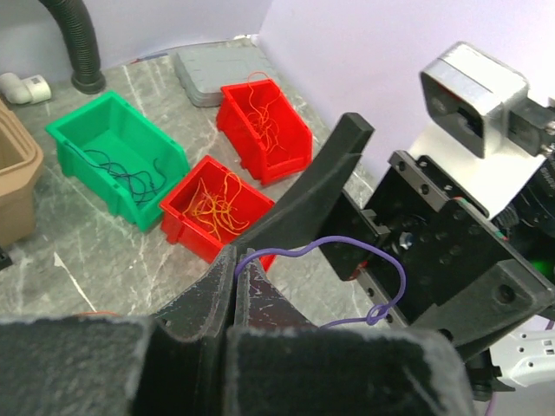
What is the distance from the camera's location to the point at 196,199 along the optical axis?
0.580 metres

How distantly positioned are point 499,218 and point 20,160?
422 mm

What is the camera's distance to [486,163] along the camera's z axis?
19.3 centimetres

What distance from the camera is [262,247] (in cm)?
24.2

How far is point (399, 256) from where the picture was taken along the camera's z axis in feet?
0.737

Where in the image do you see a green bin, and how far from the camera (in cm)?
[117,165], 57.3 cm

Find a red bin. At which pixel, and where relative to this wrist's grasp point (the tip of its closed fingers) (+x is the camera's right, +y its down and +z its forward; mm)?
[218, 206], offset (-80, -20, 443)

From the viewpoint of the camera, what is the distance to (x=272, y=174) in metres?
0.660

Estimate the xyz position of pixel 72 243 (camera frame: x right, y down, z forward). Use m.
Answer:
(-0.278, 0.049, 0.490)

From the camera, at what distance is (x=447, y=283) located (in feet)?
0.638

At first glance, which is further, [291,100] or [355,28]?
[291,100]

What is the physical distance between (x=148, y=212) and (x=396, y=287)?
0.380 meters

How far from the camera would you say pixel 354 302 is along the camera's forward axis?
642 millimetres

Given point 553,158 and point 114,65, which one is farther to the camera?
point 114,65

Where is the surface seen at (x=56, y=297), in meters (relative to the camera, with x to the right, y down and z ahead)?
(-0.277, 0.113, 0.451)

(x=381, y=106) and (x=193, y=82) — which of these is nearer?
(x=193, y=82)

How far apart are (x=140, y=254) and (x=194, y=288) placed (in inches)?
18.14

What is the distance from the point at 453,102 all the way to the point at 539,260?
162mm

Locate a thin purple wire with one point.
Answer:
(297, 251)

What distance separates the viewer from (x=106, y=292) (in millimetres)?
480
